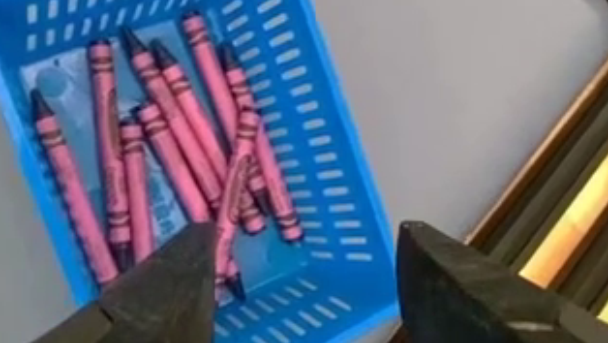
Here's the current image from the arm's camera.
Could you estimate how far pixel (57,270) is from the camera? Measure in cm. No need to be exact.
Pixel (57,270) has a depth from the camera of 24 cm.
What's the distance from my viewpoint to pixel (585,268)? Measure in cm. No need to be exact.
From the viewpoint of this photo, pixel (585,268) is 35 cm away.
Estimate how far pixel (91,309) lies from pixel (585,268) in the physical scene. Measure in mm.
Between pixel (585,268) and pixel (91,309), the distance is 331 mm.
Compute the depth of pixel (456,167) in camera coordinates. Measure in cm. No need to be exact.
Along the camera's viewing axis, pixel (456,167) is 33 cm out.
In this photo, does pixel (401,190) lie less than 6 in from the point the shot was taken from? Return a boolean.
False
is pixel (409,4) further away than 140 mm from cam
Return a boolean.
True
